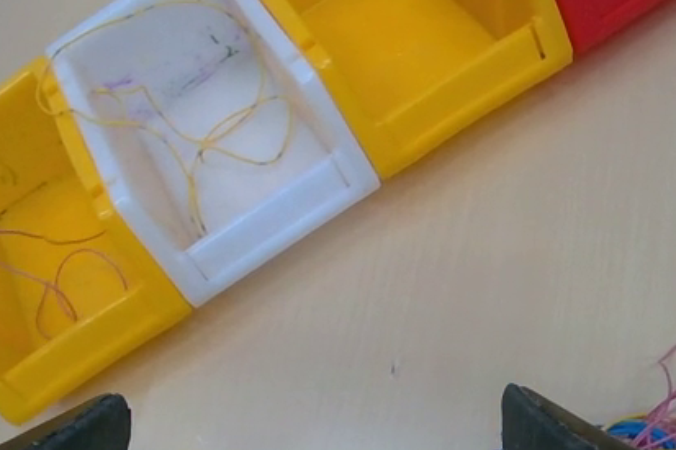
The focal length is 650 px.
Question: how far is the hand from the adjoining white bin located at (189, 89) at the finger tips
1. 36.2 cm 2. 67.2 cm
Answer: 1

Question: would 13 cm of forward travel leave the gripper short of the yellow plastic bin located at (424, 23)
1. No 2. Yes
Answer: 2

Question: In this wrist-cam shot, is the yellow plastic bin located at (424, 23) on the left or the right side of the fingers?
1. right 2. left
Answer: 1

